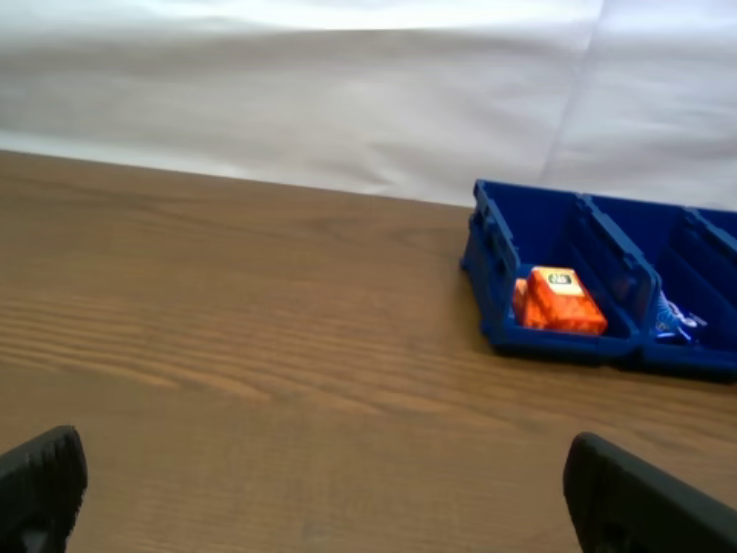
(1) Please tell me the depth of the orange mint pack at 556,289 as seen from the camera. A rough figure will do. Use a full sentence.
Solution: The camera depth at the orange mint pack at 556,289 is 374 millimeters.
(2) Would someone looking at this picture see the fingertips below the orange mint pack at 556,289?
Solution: Yes.
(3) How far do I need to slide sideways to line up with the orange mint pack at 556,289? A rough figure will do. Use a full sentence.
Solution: To line the gripper up with the orange mint pack at 556,289, it needs to move 165 millimeters right.
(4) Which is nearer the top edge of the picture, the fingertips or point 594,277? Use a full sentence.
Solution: Point 594,277 is closer to the top edge than the fingertips.
